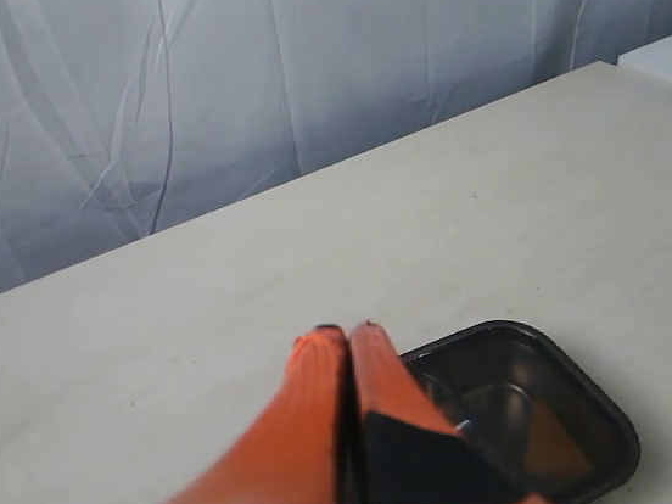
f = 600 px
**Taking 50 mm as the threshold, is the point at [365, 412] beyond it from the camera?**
yes

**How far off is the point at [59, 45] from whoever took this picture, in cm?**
67 cm

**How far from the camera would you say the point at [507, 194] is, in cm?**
76 cm

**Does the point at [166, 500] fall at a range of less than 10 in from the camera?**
no

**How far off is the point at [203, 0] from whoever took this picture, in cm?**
71 cm

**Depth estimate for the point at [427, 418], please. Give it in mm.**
85 mm

